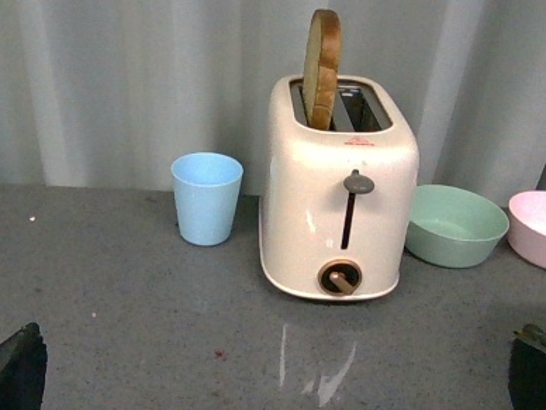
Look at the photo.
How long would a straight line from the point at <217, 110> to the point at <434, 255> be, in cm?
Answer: Roughly 30.6 centimeters
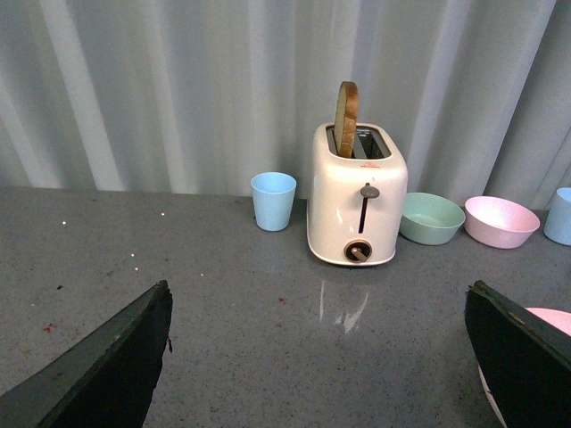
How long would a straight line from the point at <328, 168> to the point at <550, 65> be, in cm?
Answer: Roughly 42.8 centimeters
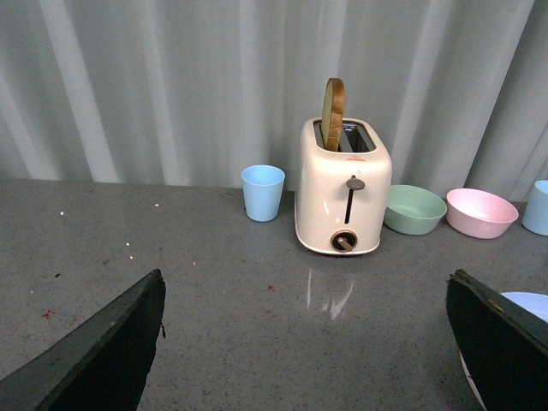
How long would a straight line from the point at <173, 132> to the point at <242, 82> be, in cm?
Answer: Roughly 16.8 centimeters
